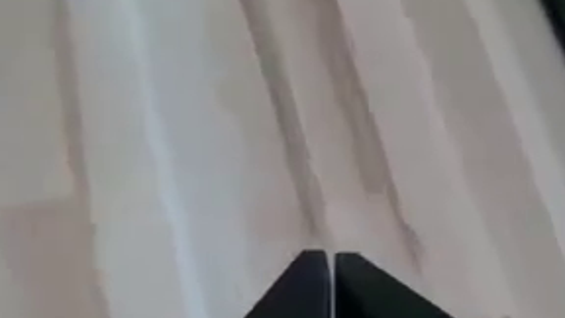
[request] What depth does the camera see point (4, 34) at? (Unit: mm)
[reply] 371 millimeters
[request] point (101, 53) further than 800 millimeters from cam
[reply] Nope
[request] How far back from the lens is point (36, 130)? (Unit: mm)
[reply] 352 millimeters
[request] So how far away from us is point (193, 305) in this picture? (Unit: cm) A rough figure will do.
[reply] 33 centimeters
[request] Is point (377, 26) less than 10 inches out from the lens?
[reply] Nope
